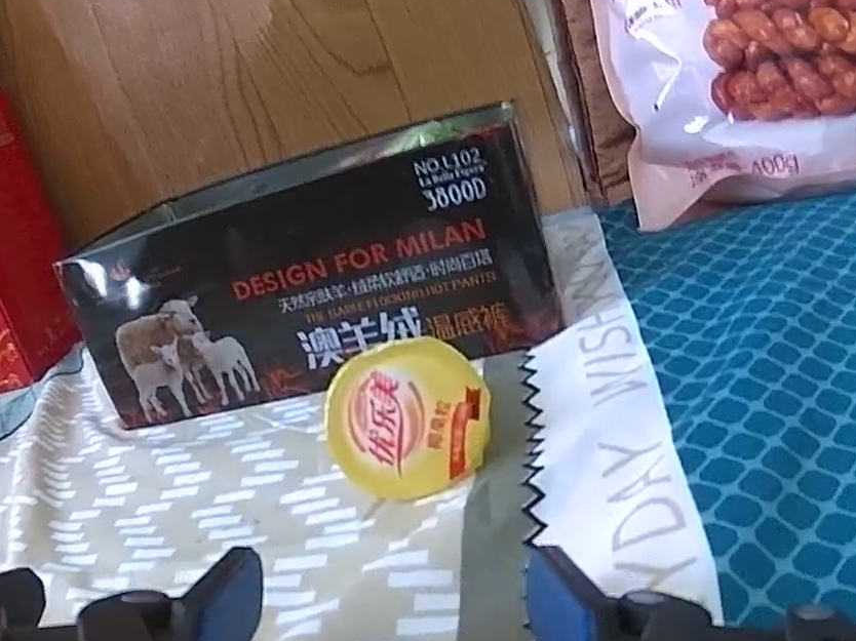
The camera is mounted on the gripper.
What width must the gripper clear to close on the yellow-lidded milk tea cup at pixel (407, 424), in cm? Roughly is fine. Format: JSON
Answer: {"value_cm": 5}
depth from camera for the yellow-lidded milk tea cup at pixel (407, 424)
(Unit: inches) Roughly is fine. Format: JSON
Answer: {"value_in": 9}
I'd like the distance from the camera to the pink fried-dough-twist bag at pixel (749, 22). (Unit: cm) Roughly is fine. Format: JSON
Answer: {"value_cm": 31}
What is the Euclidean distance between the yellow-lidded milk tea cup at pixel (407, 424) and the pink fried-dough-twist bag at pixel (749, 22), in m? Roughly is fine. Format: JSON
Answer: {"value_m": 0.26}
